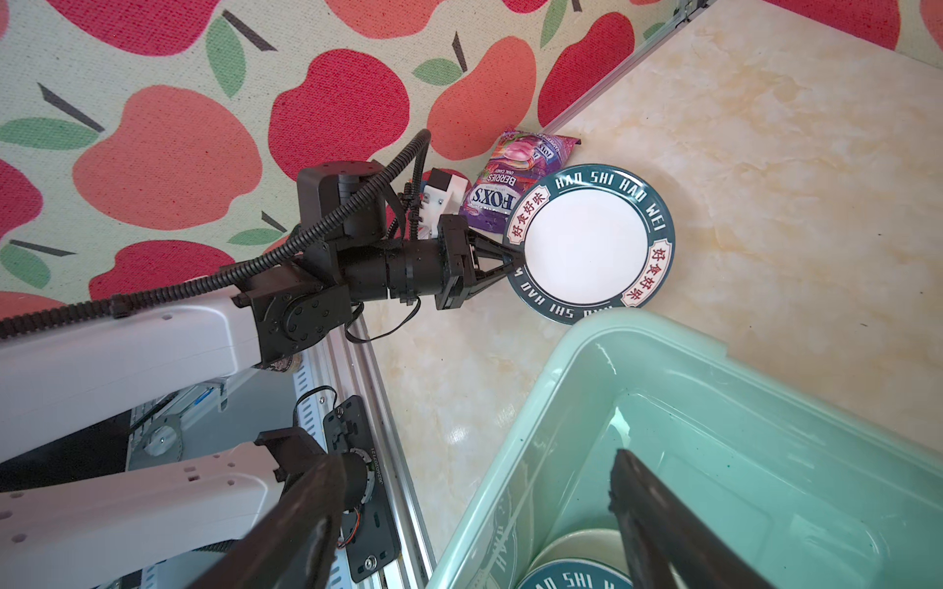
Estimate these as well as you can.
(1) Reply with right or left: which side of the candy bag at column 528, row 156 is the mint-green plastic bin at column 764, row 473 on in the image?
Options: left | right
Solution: right
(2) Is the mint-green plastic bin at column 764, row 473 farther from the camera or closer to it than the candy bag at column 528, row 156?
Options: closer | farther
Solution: closer
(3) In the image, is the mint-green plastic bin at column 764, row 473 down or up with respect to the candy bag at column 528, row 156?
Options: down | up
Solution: down
